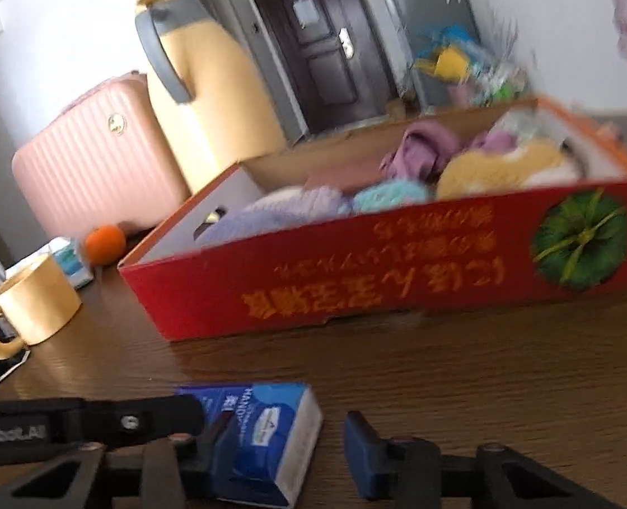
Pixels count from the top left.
The front-to-back separation from the spot at pixel (23,153) back to the spot at pixel (267,59) is 146.3in.
The picture puts the spot at pixel (284,457) at a depth of 5.7in.
The segment joining the spot at pixel (23,153) and the spot at pixel (267,59) has a length of 166.3in.
The spot at pixel (490,36) appears at a camera distance of 85.4in.
